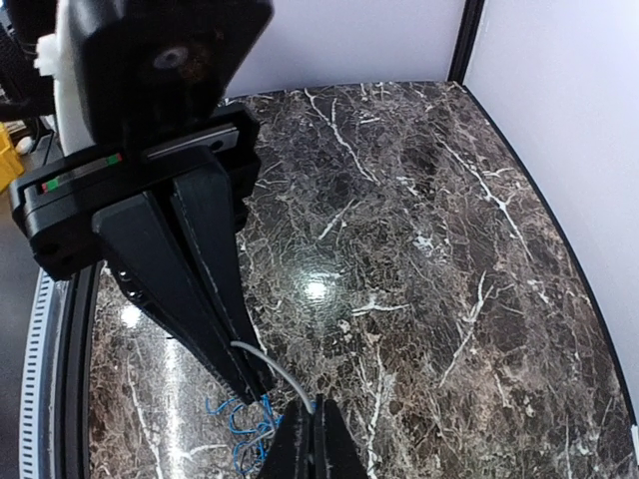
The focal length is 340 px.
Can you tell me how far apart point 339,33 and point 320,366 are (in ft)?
2.004

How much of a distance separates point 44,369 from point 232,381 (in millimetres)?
436

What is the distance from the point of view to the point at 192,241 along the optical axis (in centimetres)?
10.4

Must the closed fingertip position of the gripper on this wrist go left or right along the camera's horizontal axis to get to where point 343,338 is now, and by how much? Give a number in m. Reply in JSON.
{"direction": "right", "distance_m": 0.039}

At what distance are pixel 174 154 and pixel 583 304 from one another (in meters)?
0.537

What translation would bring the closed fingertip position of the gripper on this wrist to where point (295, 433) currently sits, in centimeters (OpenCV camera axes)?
(-0.4, -0.5, -1.9)

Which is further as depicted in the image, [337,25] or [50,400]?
[337,25]

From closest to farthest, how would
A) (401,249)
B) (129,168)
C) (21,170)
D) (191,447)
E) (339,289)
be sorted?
(129,168) < (191,447) < (339,289) < (401,249) < (21,170)

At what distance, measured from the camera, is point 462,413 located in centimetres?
32.5

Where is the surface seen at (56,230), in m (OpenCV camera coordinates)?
(-0.079, -0.003, 0.086)

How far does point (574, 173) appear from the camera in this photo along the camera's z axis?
1.397ft

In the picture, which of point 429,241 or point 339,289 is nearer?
point 339,289

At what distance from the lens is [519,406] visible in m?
0.321

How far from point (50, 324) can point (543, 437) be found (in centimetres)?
66.6

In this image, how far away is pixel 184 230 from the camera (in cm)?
10.4

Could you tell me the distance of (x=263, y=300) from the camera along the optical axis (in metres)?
0.408

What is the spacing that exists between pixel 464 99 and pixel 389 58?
0.612ft

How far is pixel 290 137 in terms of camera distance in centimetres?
56.6

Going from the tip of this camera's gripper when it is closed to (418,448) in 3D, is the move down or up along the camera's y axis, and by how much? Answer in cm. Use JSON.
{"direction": "down", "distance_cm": 17.1}

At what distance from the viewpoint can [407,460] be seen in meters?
0.301

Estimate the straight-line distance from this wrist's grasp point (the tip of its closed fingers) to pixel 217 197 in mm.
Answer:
75

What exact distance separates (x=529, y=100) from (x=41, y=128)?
3.430 ft

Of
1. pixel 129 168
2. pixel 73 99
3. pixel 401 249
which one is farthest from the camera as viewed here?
pixel 401 249

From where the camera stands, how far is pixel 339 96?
0.634 metres

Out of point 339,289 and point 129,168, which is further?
point 339,289

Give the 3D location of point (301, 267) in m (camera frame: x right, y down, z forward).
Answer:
(-0.011, 0.035, 0.432)

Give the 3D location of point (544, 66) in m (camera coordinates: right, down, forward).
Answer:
(0.397, -0.294, 0.433)
